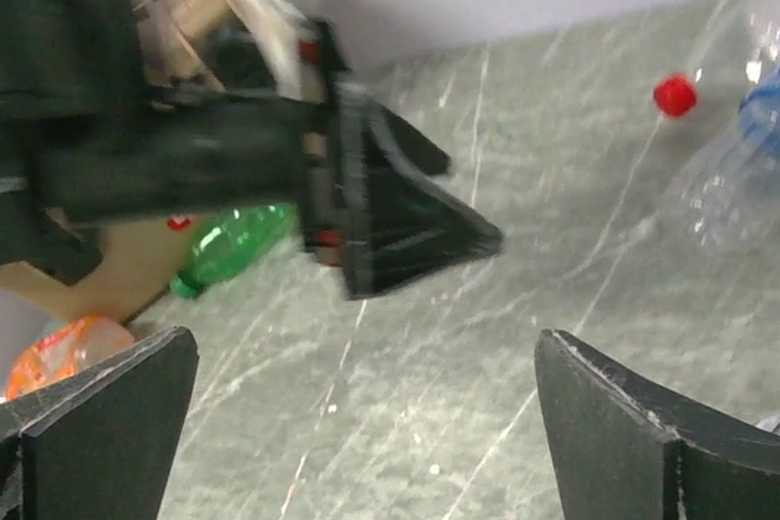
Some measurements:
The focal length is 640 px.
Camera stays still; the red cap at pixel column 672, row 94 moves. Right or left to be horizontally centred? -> left
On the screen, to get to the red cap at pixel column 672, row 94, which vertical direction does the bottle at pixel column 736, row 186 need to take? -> up
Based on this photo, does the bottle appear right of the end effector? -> yes
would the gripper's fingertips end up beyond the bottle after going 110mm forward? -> no
